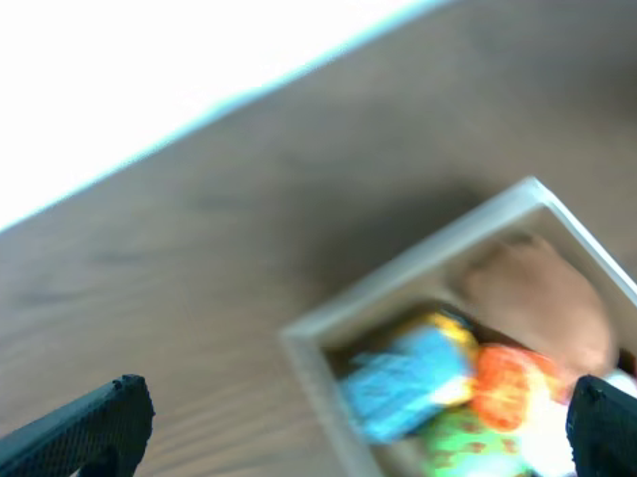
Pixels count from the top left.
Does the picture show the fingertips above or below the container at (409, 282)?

below

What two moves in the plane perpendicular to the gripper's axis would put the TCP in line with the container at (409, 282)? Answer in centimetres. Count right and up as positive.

(4, -10)

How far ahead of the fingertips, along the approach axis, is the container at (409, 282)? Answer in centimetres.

21

